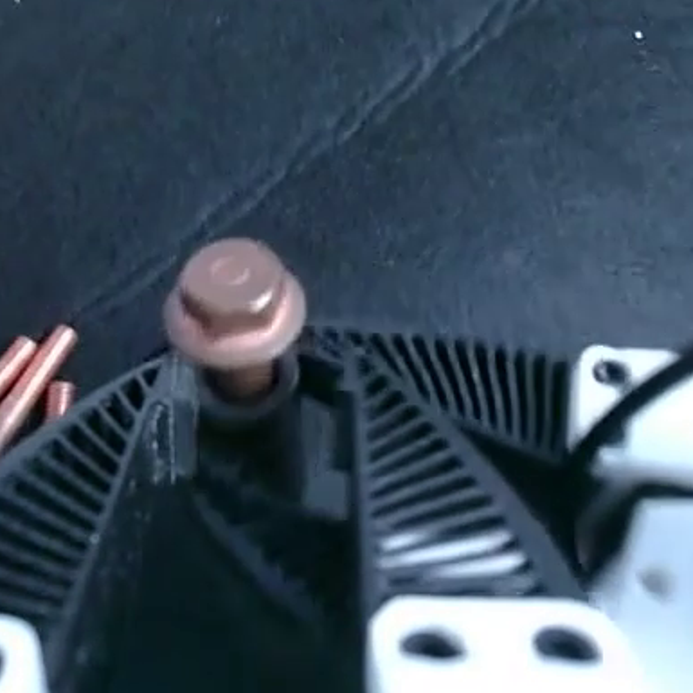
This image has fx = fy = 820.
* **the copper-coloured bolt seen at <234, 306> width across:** 18 millimeters
